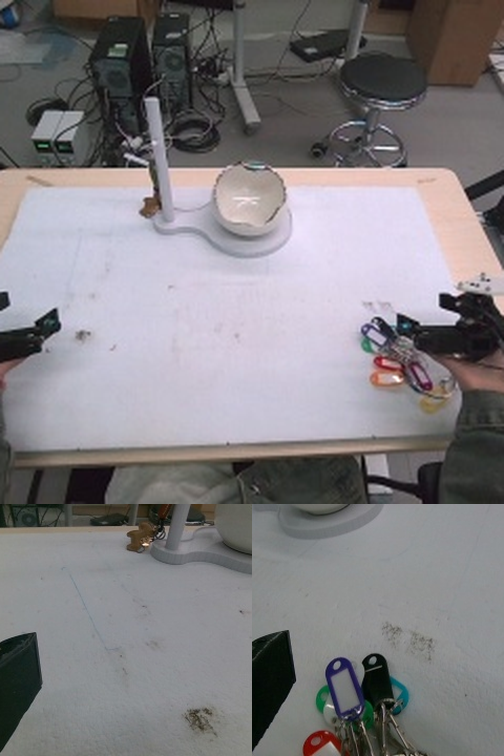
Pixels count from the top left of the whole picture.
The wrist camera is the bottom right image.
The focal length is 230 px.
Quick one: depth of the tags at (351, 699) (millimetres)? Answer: About 154 millimetres from the camera.
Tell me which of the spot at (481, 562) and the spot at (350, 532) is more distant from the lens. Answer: The spot at (350, 532) is the farther one.
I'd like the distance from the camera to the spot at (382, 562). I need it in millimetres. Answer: The camera is 262 millimetres from the spot at (382, 562).
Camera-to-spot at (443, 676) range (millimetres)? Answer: Maybe 169 millimetres.
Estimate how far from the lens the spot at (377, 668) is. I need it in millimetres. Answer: Looks like 169 millimetres.
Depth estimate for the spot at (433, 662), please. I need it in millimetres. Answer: Roughly 178 millimetres from the viewpoint.
